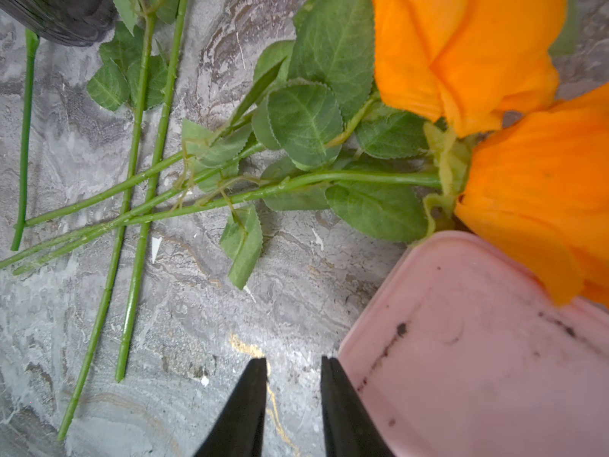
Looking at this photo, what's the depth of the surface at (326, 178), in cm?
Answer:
From the viewpoint of this photo, the surface at (326, 178) is 11.8 cm away.
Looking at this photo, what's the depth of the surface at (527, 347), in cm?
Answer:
From the viewpoint of this photo, the surface at (527, 347) is 9.2 cm away.
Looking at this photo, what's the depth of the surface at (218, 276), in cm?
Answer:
From the viewpoint of this photo, the surface at (218, 276) is 17.1 cm away.
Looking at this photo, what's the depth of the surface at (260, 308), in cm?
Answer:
From the viewpoint of this photo, the surface at (260, 308) is 16.0 cm away.
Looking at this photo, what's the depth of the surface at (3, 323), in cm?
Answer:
From the viewpoint of this photo, the surface at (3, 323) is 25.5 cm away.
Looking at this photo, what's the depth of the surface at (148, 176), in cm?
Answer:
From the viewpoint of this photo, the surface at (148, 176) is 18.2 cm away.
